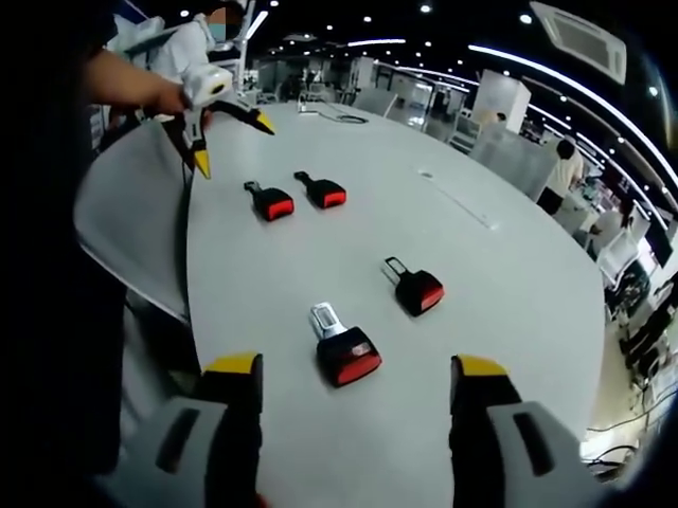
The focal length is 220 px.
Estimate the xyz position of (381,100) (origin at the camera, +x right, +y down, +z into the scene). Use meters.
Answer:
(0.276, -1.260, 1.440)

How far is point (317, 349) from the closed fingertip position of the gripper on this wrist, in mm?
83

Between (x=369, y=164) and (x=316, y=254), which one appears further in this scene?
(x=369, y=164)

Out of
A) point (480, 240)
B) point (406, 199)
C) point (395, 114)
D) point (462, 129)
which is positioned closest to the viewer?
point (480, 240)

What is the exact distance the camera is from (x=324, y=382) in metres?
0.19

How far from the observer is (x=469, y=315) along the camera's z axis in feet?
0.87

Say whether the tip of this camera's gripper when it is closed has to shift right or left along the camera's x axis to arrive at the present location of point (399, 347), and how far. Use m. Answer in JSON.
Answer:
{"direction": "right", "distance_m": 0.053}

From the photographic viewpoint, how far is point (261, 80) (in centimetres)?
391.8

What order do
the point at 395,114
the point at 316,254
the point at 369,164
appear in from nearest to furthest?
the point at 316,254
the point at 369,164
the point at 395,114

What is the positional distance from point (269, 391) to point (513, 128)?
5813mm

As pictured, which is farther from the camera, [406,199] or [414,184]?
[414,184]

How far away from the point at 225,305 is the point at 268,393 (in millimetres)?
113

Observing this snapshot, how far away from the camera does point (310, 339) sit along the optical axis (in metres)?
0.22

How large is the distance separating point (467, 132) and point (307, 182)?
322.3cm

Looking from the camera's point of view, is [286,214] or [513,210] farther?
[513,210]

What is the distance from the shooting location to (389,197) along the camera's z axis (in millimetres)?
453

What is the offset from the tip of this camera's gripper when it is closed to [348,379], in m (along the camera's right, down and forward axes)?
(-0.003, 0.047, 0.054)

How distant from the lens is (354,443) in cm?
14.9

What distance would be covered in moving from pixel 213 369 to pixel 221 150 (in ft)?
2.31

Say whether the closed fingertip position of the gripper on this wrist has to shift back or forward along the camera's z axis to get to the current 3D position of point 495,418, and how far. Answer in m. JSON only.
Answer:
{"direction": "back", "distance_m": 0.079}

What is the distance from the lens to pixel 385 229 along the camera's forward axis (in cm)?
37.0

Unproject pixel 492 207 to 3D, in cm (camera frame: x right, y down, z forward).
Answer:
(41.7, -14.6, 53.6)

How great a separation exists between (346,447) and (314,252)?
24.3 cm

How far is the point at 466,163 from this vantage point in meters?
0.84

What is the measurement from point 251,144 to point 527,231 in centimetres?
89.3

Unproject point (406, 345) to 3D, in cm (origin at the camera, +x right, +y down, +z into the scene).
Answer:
(6.5, 9.6, 22.7)

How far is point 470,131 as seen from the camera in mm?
2463
